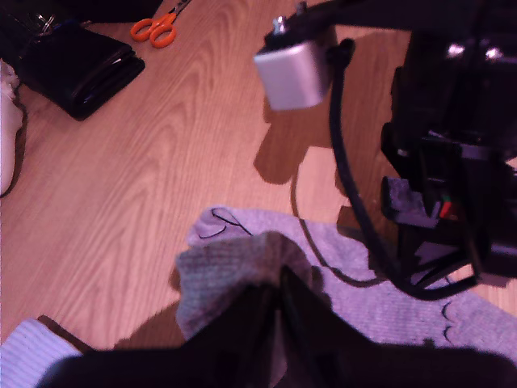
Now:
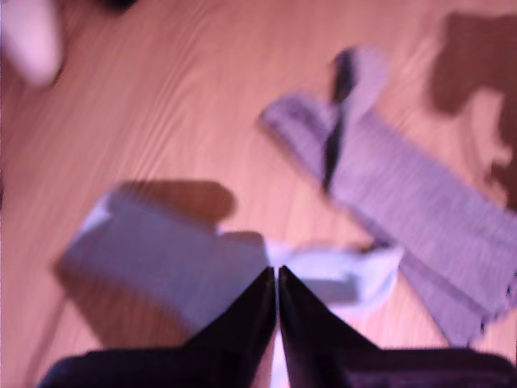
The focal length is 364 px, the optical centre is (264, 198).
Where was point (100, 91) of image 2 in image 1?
[45, 208]
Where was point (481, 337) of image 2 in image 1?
out of view
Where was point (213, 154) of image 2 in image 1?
[150, 273]
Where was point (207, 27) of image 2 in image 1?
[161, 133]
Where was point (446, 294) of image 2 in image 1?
out of view
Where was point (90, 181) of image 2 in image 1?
[15, 311]
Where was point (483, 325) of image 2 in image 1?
out of view
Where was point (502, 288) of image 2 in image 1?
out of view
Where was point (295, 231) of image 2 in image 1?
hidden
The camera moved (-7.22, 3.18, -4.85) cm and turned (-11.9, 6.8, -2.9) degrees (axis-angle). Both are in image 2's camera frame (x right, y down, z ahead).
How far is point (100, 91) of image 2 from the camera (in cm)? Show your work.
Match in image 1: (45, 208)
Lens distortion: small
Corrected for the turn = (45, 208) rotated by (11.9, -6.8, 2.9) degrees = (-22, 116)
Disparity in x = -22 - 100 = -122 px
Pixels from centre = -22 - 264 = -286 px
Depth = (focal length · move right - pixels from centre · move ahead) / disparity = (364 · (-7.22) - (-286) · (-4.85)) / (-122) = (-2628.08 - 1387.1) / (-122) = -4015.18 / (-122) = 32.9 cm
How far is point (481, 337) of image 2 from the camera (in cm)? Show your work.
Match in image 1: out of view, so can't triangulate
Estimated depth ≈ 26.0 cm
